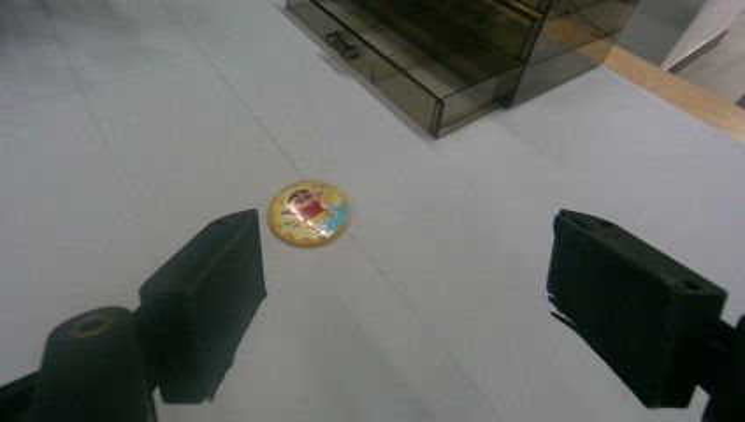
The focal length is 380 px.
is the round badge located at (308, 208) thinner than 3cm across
nope

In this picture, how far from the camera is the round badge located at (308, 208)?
The camera is 21.3cm from the round badge located at (308, 208).

